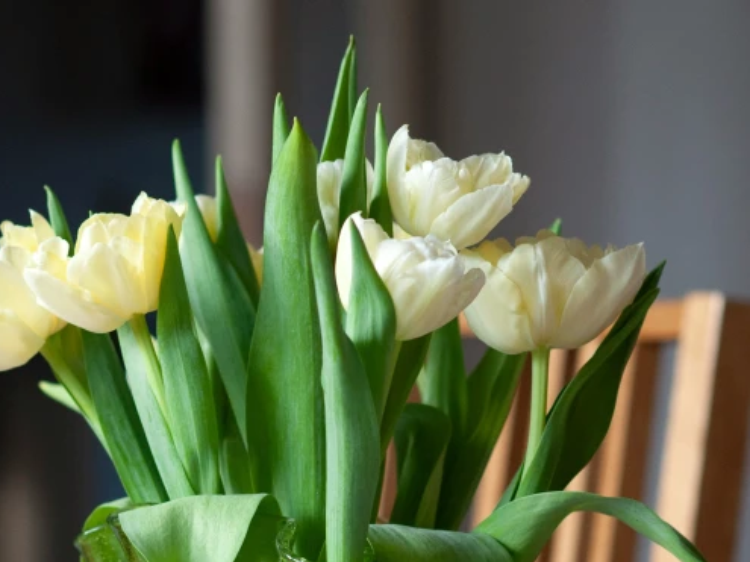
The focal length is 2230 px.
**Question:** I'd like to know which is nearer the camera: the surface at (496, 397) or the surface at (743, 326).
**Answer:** the surface at (496, 397)

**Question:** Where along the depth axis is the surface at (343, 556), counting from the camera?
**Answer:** 96.4 cm.

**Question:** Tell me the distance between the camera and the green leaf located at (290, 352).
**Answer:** Somewhere near 97.9 cm.

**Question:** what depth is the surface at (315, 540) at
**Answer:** Approximately 99.1 cm.

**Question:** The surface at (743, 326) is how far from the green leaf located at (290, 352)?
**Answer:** Around 75.2 cm.

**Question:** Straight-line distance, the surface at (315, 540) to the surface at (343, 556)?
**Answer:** Best guess: 3.0 cm.

